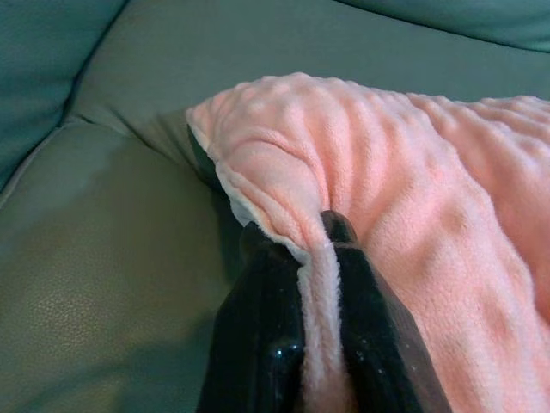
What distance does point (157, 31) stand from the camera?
0.27m

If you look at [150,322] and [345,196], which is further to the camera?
[150,322]

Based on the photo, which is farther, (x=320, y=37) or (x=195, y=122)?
(x=320, y=37)

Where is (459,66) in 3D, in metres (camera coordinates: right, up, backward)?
(0.169, 0.131, -0.327)

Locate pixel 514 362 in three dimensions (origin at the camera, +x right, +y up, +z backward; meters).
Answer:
(0.053, -0.035, -0.078)

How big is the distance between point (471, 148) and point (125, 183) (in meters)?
0.17

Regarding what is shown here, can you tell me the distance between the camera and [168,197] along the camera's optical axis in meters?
0.20

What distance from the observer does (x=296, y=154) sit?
0.11m

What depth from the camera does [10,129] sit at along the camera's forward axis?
0.620ft

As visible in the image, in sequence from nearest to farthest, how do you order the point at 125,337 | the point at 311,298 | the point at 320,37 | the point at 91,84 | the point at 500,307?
the point at 311,298, the point at 500,307, the point at 125,337, the point at 91,84, the point at 320,37

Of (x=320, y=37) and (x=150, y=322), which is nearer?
(x=150, y=322)

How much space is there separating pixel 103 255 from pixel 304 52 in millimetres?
220

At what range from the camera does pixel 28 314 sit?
15.3cm

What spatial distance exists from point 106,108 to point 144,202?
82 millimetres

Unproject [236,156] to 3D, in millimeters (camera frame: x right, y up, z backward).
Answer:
(-14, 17, -118)

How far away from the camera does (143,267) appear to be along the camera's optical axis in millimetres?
173

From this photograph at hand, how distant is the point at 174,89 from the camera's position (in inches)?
9.45

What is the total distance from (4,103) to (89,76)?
0.07 metres

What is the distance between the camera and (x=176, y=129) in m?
0.23

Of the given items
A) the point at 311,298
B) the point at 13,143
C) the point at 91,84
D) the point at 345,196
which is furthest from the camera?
the point at 91,84

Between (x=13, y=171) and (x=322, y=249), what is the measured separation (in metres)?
0.20

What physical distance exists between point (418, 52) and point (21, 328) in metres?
0.36

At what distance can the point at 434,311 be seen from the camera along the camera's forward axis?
0.08 m
